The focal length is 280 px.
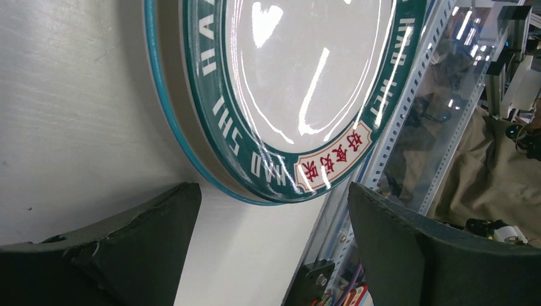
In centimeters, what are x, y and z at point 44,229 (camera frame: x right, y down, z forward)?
(-9.3, 2.5, 11.0)

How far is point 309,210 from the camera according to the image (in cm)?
26.0

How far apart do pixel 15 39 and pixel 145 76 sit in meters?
0.04

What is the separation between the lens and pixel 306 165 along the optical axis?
0.19 m

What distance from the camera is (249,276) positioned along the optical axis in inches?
9.02

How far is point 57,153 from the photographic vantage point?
10.4 centimetres

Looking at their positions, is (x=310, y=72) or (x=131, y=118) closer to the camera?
(x=131, y=118)

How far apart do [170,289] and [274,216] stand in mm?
117

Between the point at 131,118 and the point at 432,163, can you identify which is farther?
the point at 432,163

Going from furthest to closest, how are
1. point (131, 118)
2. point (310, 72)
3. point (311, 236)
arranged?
1. point (311, 236)
2. point (310, 72)
3. point (131, 118)

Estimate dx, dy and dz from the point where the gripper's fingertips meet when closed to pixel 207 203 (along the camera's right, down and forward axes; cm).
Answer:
(-3.9, 0.5, 1.8)

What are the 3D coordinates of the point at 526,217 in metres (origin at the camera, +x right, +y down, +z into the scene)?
(0.802, 0.164, 0.881)

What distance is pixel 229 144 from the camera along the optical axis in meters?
0.13

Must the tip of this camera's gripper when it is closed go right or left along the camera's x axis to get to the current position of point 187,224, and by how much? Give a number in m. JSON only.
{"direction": "left", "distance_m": 0.041}

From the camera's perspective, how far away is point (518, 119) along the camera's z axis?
79.9cm

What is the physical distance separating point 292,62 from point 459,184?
40.46 inches

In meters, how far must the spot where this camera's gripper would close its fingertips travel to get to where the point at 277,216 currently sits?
0.08

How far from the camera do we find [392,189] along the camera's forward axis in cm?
43.7

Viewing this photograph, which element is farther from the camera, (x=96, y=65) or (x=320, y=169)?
(x=320, y=169)

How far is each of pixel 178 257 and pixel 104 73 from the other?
0.08 m

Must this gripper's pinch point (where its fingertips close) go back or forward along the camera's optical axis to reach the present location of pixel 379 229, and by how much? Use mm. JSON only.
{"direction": "back", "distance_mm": 45}

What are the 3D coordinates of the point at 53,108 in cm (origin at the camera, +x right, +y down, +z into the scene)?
(-8.0, -2.1, 9.9)

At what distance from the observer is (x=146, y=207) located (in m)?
0.10

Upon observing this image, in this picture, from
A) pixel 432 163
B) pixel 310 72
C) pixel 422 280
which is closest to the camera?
pixel 422 280

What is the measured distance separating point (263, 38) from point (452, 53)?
39.9 centimetres

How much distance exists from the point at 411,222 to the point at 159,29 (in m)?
0.11

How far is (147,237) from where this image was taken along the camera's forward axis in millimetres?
92
